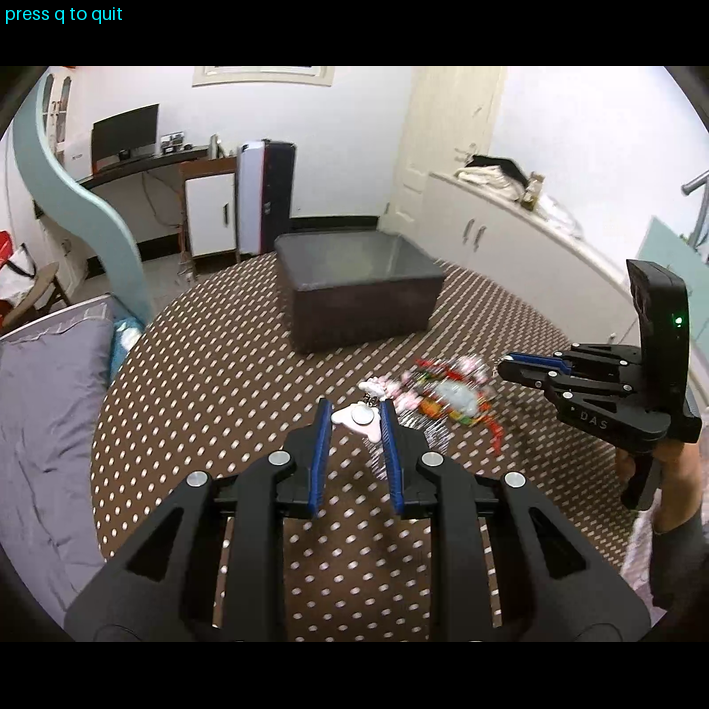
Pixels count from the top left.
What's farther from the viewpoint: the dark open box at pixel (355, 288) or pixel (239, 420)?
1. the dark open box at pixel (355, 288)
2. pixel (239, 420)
1.
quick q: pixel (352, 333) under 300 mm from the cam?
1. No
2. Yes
2.
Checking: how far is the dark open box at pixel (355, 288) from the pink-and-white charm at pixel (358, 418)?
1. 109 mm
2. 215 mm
1.
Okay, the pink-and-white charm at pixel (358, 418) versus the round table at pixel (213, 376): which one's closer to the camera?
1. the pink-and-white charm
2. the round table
1.
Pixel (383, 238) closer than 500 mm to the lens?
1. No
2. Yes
2.
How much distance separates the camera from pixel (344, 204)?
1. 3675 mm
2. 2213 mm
2.
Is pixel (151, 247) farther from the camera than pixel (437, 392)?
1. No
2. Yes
2.
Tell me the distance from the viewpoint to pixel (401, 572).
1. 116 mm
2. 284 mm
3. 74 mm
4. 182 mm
1.
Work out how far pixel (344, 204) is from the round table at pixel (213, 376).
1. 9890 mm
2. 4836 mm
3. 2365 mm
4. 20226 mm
3.
